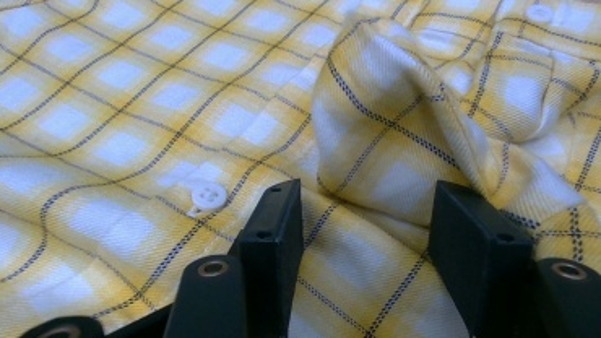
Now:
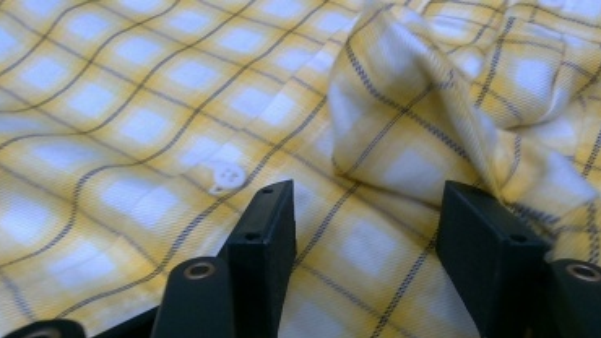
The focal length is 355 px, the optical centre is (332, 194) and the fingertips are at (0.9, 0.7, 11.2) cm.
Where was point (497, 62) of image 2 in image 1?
[487, 78]
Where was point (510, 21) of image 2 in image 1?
[499, 36]
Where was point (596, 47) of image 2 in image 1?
[586, 64]
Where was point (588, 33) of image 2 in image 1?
[577, 49]
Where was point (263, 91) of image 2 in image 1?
[247, 109]
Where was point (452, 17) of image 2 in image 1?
[440, 30]
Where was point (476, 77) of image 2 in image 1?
[465, 93]
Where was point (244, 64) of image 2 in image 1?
[227, 81]
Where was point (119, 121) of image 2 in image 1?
[93, 143]
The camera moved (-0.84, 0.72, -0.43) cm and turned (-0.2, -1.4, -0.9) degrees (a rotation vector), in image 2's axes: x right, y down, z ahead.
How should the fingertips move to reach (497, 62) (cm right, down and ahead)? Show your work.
In image 1: (487, 78)
Lens distortion: small
Corrected for the turn = (487, 78) rotated by (0.2, 1.4, 0.9) degrees = (499, 78)
Disparity in y = 78 − 62 = 16 px
Pixels from centre = 78 − 194 = -116 px
Depth = (focal length × move down − pixels from centre × move ahead) / disparity = (355 × 0.72 − (-116) × (-0.43)) / 16 = (255.6 − 49.88) / 16 = 205.72 / 16 = 12.9 cm
Right of the camera = (x − centre x) × depth / focal length = (497 − 332) × 12.9 / 355 = 6.0 cm
Down from the camera = (y − centre y) × depth / focal length = (62 − 194) × 12.9 / 355 = -4.8 cm
From the fingertips = (right, down, depth) − fingertips = (6.0, -4.8, 12.9) − (0.9, 0.7, 11.2) = (5.1, -5.5, 1.7) cm
Between the fingers? no
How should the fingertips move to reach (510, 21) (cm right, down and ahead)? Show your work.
In image 1: (499, 36)
Lens distortion: small
Corrected for the turn = (499, 36) rotated by (0.2, 1.4, 0.9) degrees = (513, 35)
Disparity in y = 35 − 21 = 14 px
Pixels from centre = 35 − 194 = -159 px
Depth = (focal length × move down − pixels from centre × move ahead) / disparity = (355 × 0.72 − (-159) × (-0.43)) / 14 = (255.6 − 68.37) / 14 = 187.23 / 14 = 13.4 cm
Right of the camera = (x − centre x) × depth / focal length = (510 − 332) × 13.4 / 355 = 6.7 cm
Down from the camera = (y − centre y) × depth / focal length = (21 − 194) × 13.4 / 355 = -6.5 cm
From the fingertips = (right, down, depth) − fingertips = (6.7, -6.5, 13.4) − (0.9, 0.7, 11.2) = (5.8, -7.2, 2.2) cm
Between the fingers? no
